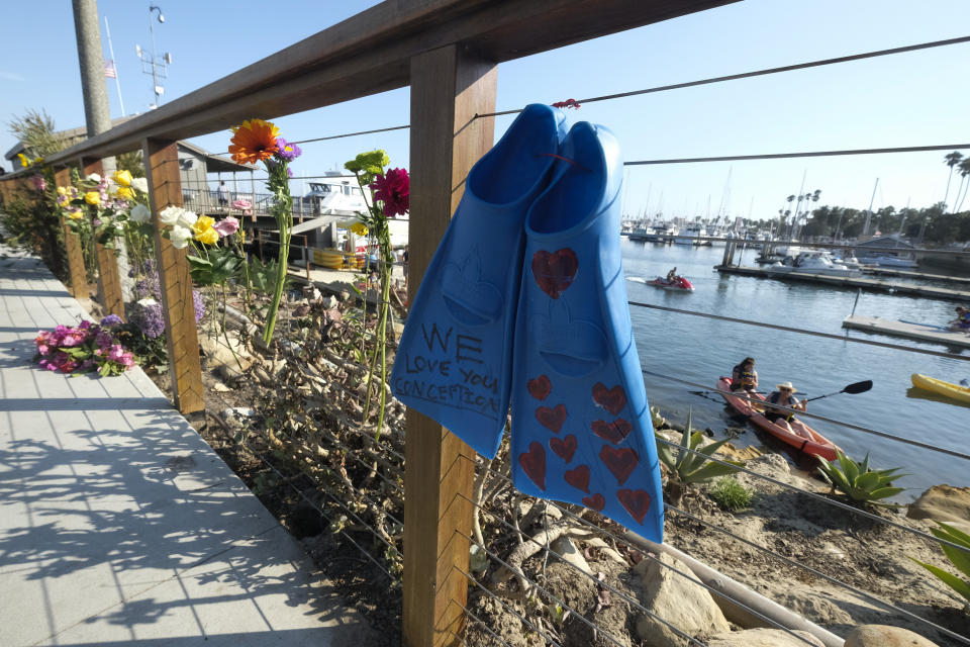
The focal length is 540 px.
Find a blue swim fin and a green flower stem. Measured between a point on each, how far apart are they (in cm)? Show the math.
Blue swim fin: at (581, 349), depth ~ 76.8 cm
Green flower stem: at (285, 239), depth ~ 129.1 cm
Offset in the image plane ~ 65.8 cm
Depth offset = 129.1 - 76.8 = 52.3 cm
Distance = sqrt(offset in the image plane**2 + depth offset**2) = sqrt(65.8**2 + 52.3**2) = 84.1 cm
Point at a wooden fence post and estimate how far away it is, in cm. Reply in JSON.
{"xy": [175, 279], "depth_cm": 195.0}
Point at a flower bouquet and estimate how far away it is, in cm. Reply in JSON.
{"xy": [84, 349], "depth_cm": 240.0}
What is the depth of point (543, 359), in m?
0.80
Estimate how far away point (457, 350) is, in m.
0.88
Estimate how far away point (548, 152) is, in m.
0.80
